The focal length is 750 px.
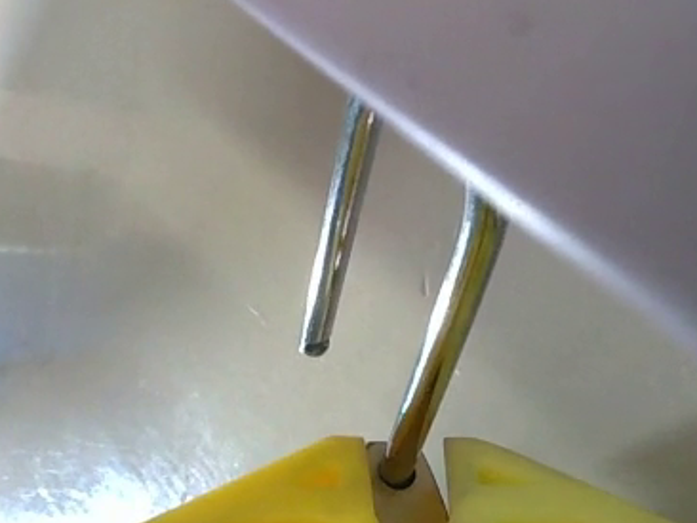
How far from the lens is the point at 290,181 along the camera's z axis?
15.2cm

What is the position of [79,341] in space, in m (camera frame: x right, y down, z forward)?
(-0.074, 0.022, 0.213)

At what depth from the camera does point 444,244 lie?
123mm

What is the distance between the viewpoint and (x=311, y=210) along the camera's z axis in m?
0.147

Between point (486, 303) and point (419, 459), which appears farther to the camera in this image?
point (486, 303)

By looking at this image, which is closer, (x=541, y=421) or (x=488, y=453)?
(x=488, y=453)

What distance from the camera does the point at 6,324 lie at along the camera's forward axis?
250 millimetres

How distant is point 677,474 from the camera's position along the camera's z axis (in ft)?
0.312

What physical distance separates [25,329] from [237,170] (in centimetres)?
11.3

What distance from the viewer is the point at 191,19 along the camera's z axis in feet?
0.595

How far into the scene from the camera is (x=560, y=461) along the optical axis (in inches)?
4.22

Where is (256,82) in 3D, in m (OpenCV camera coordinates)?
(-0.020, -0.039, 0.161)

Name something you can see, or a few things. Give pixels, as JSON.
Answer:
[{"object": "padlock", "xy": [444, 322]}]

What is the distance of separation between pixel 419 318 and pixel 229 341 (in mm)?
54

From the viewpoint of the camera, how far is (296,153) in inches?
5.95

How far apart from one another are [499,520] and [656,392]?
37 millimetres

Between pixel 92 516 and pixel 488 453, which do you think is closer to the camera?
pixel 488 453

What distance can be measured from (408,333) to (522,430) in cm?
2.6
